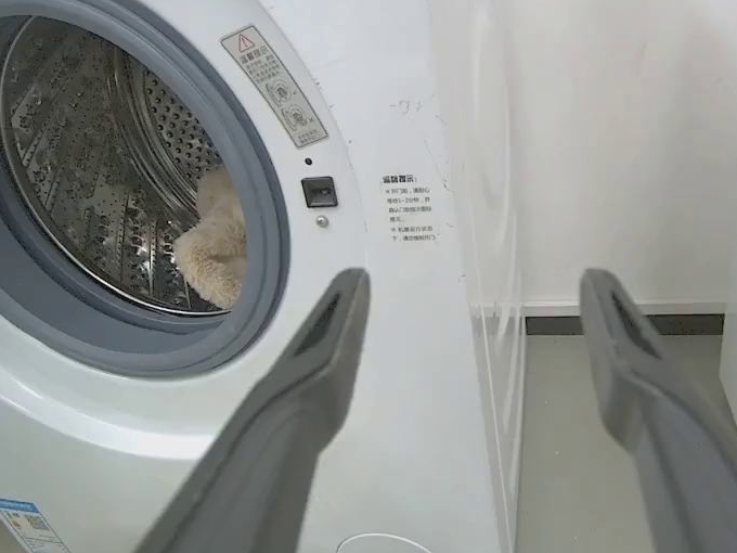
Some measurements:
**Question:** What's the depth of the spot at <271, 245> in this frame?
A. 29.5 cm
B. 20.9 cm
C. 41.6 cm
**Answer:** C

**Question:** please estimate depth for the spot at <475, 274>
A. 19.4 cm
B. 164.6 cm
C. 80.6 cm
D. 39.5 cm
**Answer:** D

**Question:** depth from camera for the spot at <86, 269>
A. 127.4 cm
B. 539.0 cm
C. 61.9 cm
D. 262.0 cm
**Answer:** C

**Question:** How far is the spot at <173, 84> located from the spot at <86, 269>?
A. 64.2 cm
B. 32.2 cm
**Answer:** B

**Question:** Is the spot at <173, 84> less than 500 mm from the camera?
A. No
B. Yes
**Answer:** B

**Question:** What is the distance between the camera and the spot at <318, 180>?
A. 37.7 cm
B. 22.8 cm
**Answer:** A

